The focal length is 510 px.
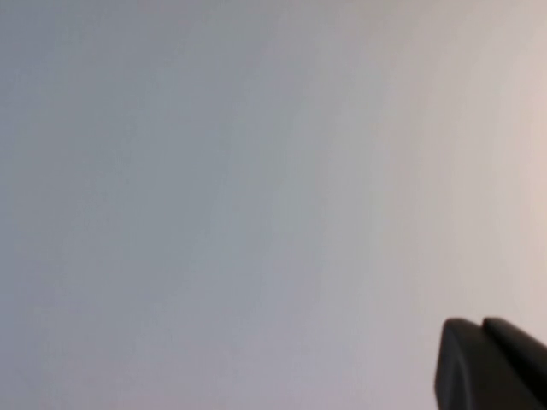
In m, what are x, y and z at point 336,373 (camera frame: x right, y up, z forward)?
(0.060, -0.141, 0.448)

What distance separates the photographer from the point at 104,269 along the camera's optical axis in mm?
436

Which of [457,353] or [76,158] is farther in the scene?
[76,158]

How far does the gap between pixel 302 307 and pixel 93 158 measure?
217mm

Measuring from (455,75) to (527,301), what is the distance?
20.6 centimetres

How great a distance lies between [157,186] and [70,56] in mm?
127

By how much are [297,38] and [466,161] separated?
0.588 ft

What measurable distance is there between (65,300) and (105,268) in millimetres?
42

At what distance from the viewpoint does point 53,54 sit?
16.79 inches

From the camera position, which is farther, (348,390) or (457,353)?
(348,390)

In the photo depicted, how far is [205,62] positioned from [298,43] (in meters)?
0.080

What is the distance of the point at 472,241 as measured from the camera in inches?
17.70

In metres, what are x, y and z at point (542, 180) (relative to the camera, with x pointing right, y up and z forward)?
(0.239, 0.027, 0.451)

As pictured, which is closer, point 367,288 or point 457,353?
point 457,353

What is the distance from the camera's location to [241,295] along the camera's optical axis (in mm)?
442

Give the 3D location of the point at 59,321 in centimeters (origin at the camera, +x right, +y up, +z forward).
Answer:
(-17.3, -9.3, 43.6)

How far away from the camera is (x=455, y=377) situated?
0.102 m

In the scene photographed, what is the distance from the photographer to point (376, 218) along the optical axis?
445mm

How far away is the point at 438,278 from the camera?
449 mm

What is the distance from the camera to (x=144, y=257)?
43.7 cm

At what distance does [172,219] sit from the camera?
437 millimetres
